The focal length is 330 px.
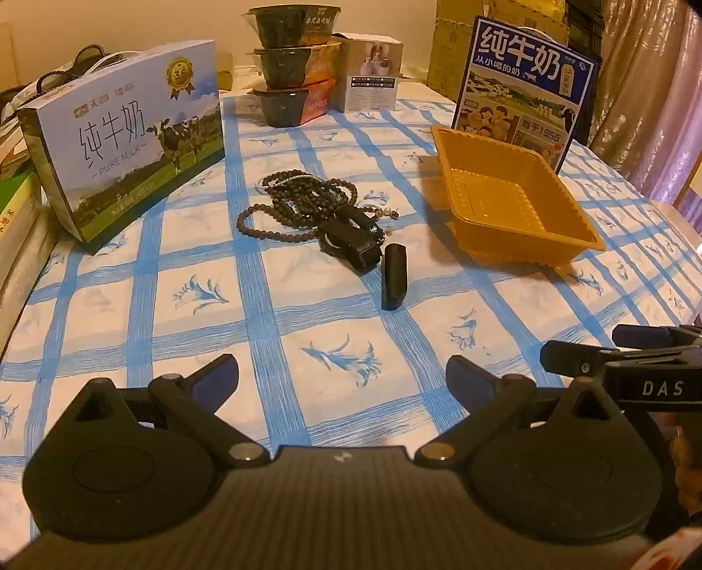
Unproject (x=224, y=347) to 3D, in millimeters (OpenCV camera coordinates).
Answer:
(-97, 57, 252)

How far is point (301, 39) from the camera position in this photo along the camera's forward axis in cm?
47.1

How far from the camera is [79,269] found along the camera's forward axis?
29.6cm

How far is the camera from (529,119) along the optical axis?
17.83 inches

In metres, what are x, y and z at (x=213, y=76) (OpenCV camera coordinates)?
(-0.183, -0.286, 0.374)

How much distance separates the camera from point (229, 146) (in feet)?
1.668

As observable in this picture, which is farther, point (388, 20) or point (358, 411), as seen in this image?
point (388, 20)

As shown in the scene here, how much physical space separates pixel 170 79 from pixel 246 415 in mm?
391

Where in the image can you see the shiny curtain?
(650, 88)

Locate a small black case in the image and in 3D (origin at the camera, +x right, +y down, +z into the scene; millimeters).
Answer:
(395, 276), at (50, -1, 302)

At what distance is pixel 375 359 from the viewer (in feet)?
0.838

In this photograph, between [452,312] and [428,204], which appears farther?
[428,204]

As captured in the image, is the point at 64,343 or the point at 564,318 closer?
the point at 64,343

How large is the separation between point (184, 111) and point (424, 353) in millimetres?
412

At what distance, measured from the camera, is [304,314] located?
28.3 centimetres

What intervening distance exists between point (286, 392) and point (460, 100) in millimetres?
542

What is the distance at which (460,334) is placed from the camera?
0.277 m

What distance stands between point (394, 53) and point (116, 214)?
0.629 m

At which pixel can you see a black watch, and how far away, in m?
[351,241], 0.319 m

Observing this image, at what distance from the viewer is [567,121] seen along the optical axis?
41.6cm
